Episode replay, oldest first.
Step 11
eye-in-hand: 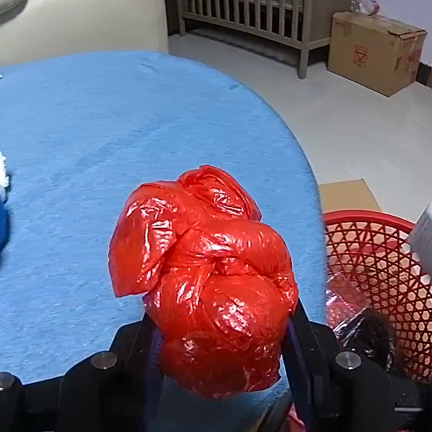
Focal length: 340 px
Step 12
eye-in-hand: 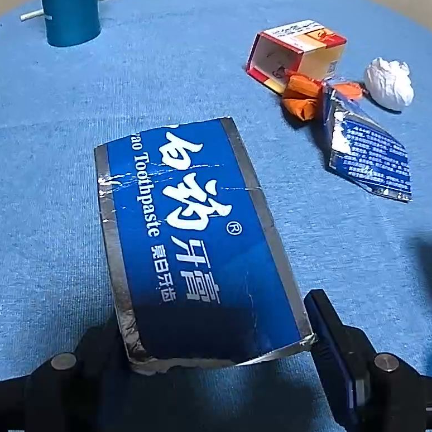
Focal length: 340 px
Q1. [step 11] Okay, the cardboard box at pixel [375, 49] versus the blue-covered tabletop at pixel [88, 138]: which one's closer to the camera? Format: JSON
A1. {"estimate": "blue-covered tabletop"}

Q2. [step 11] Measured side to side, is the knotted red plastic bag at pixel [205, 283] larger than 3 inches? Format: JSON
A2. {"estimate": false}

